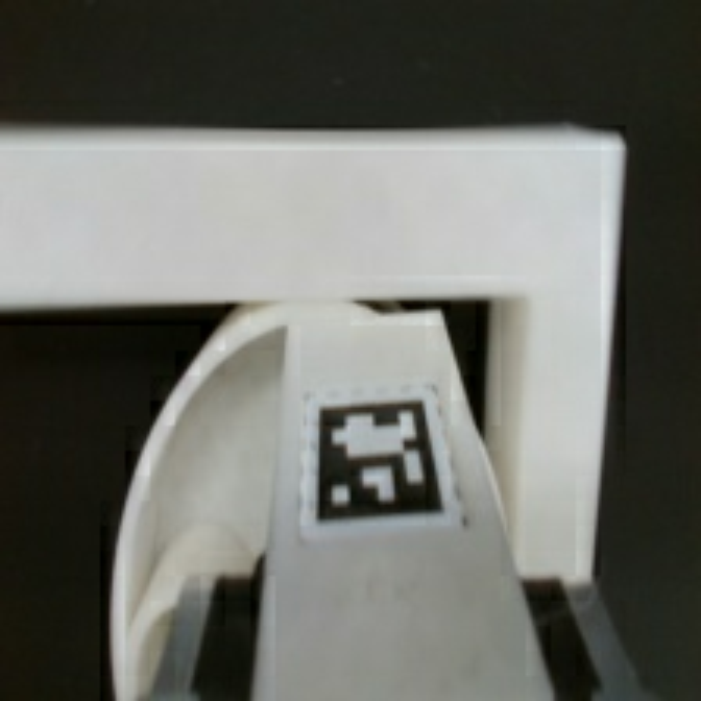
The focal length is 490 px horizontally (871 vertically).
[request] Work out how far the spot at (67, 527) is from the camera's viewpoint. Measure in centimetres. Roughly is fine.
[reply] 15 cm
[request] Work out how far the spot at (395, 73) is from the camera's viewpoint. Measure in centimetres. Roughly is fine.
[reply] 13 cm
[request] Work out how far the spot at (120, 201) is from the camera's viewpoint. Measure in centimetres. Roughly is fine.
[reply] 11 cm
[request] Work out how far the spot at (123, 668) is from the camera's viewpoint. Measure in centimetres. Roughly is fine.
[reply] 13 cm
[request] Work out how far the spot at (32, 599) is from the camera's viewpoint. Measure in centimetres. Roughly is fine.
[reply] 15 cm
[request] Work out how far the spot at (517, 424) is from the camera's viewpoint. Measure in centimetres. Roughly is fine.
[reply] 12 cm
